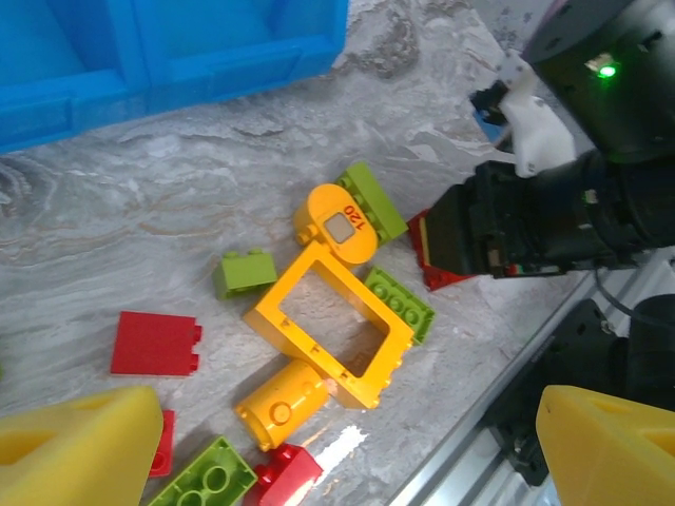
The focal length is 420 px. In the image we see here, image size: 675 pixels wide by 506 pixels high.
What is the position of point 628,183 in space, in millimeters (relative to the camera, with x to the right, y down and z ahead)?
(132, -32, 190)

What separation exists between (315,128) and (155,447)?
0.297 meters

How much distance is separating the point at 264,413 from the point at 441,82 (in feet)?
1.244

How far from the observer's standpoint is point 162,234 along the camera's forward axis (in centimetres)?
26.6

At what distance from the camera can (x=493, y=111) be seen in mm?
261

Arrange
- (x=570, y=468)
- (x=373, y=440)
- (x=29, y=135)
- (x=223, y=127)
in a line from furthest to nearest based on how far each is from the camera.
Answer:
1. (x=223, y=127)
2. (x=373, y=440)
3. (x=29, y=135)
4. (x=570, y=468)

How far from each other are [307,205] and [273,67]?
0.330 feet

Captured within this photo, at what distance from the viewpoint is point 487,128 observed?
0.879 ft

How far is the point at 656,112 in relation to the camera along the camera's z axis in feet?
0.494

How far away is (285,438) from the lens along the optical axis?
239 millimetres

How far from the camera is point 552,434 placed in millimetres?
87

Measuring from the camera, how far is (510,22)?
0.575 metres

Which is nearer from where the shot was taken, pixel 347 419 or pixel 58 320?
pixel 58 320

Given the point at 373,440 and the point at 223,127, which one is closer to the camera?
the point at 373,440

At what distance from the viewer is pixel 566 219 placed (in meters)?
0.217

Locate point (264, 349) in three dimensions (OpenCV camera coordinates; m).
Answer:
(-0.051, 0.063, 0.271)

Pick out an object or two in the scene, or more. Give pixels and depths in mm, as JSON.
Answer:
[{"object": "orange cylinder", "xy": [280, 406], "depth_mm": 234}, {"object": "metal rail", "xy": [460, 446], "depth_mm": 315}]

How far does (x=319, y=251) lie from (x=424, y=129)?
20.5cm
